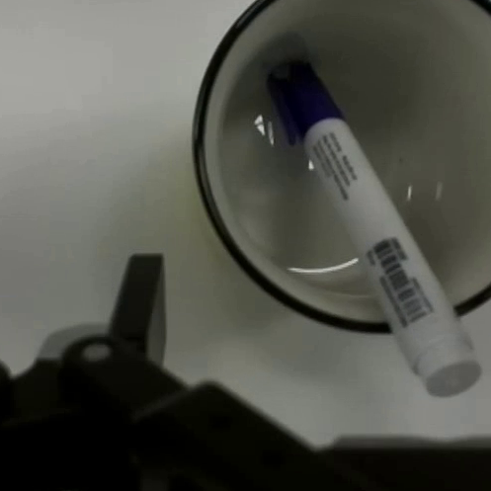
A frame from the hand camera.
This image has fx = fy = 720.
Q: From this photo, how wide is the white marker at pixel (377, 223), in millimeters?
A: 14 mm
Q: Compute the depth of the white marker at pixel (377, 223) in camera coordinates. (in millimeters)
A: 184 mm
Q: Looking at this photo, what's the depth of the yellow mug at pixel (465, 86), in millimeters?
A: 208 mm
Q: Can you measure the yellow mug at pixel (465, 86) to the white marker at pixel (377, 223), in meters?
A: 0.054 m
